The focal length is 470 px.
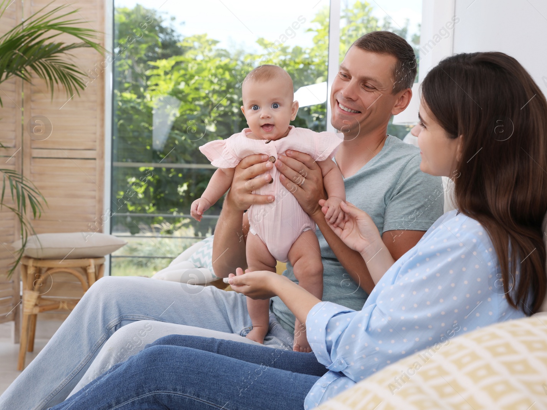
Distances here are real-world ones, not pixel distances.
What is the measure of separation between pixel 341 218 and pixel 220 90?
2.50m

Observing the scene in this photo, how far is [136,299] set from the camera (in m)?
1.27

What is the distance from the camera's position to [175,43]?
347cm

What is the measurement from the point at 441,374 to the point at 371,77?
3.01 feet

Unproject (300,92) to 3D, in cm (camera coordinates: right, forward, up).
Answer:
(20, 345, 83)

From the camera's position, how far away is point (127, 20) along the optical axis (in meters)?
3.45

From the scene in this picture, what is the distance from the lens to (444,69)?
949 millimetres

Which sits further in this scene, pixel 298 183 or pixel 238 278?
pixel 298 183

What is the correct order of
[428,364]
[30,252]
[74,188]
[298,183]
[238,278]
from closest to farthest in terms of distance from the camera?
[428,364] < [238,278] < [298,183] < [30,252] < [74,188]

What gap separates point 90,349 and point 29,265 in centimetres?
175

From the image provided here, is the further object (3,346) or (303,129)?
(3,346)

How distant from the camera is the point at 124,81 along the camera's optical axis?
3.51m

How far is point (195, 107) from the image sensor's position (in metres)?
3.50

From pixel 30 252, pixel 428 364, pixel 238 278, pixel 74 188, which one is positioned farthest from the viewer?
pixel 74 188

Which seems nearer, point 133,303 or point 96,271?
point 133,303

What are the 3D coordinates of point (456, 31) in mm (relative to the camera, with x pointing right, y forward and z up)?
(1049, 2672, 992)

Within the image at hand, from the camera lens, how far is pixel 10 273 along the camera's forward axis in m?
2.67

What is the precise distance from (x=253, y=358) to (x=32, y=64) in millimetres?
2625

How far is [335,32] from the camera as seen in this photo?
3357 millimetres

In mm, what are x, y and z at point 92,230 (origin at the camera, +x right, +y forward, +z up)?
(-1303, 3346, -183)

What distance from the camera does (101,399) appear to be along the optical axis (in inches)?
34.1

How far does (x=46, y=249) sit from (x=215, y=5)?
2.09 m

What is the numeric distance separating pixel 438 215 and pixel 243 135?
1.93 ft
